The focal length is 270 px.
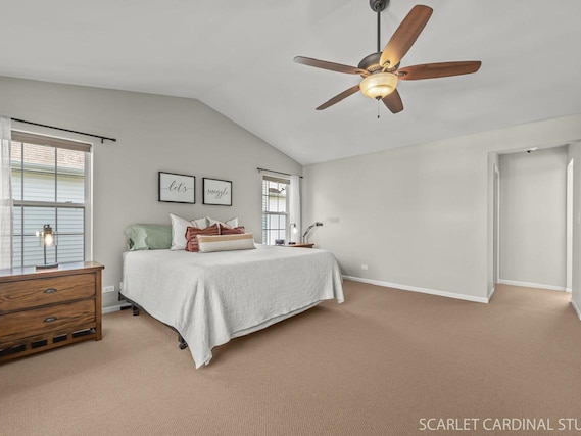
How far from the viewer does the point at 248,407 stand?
1.63 m

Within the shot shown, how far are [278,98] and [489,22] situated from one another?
2.44m

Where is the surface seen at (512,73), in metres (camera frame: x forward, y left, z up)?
(2.57, -2.24, 1.46)

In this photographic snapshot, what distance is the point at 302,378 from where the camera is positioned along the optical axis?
191 centimetres

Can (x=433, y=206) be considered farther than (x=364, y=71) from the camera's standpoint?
Yes

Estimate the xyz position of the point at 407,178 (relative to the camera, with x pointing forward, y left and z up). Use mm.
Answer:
(4354, -1976, 666)

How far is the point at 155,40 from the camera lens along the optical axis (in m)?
2.43

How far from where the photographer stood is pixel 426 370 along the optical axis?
1.97 metres

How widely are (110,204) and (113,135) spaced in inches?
34.7

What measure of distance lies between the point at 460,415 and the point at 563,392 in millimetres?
818

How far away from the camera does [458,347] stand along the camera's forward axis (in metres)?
2.31

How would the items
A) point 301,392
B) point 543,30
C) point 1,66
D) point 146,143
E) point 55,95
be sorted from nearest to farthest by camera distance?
1. point 301,392
2. point 543,30
3. point 1,66
4. point 55,95
5. point 146,143

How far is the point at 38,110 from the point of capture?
9.74ft

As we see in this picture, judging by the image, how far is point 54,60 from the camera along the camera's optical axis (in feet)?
8.43

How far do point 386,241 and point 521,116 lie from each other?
2.51 metres

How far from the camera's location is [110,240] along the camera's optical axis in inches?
135

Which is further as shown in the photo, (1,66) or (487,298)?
(487,298)

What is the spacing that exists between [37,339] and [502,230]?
21.5ft

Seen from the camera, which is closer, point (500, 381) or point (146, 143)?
point (500, 381)

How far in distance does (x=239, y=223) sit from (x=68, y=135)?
8.17 ft

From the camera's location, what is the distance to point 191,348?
2.09 meters

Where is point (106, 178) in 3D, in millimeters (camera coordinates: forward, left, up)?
(3389, 2262, 492)

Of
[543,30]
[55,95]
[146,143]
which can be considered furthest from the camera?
[146,143]
